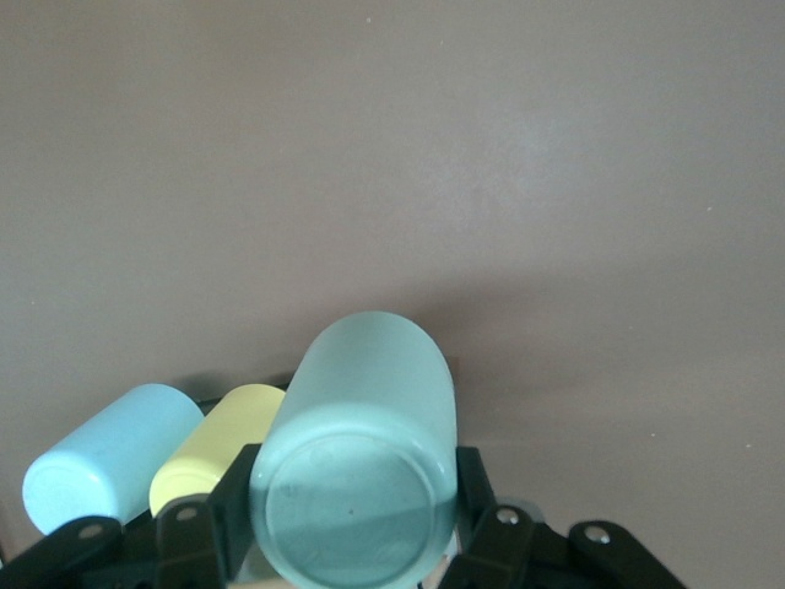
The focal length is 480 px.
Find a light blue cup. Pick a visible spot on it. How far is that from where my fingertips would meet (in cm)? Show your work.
Where the fingertips would meet: pixel (364, 469), depth ≈ 16.4 cm
Light blue cup: pixel (352, 475), depth ≈ 12.0 cm
Ahead = object depth - fingertip depth = 12.0 - 16.4 = -4.4 cm
Right of the fingertips ≈ 0.0 cm
Down from the fingertips ≈ -1.5 cm
Total distance = √(ahead² + right² + down²) = √((-4.4)² + 0.0² + (-1.5)²) = 4.6 cm
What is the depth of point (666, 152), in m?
0.339
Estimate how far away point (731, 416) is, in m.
0.358
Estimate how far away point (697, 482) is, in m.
0.368
